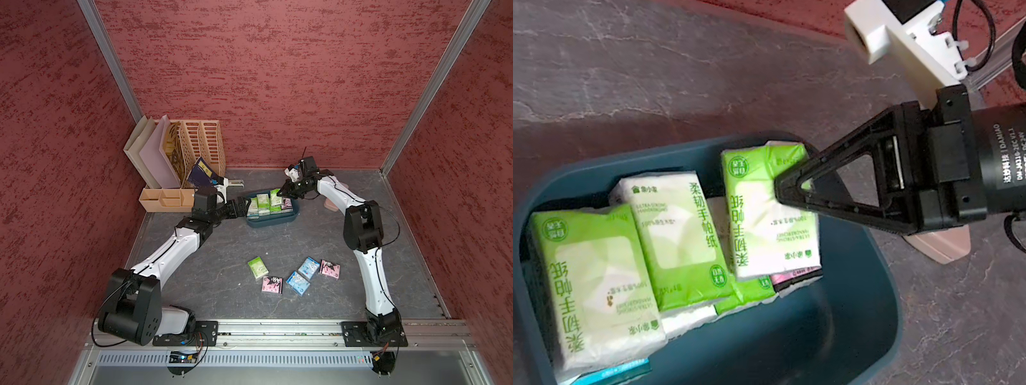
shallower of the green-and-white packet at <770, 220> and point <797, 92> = green-and-white packet at <770, 220>
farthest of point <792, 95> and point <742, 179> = point <792, 95>
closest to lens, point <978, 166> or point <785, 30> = point <978, 166>
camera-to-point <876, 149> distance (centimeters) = 29
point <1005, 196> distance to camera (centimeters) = 27
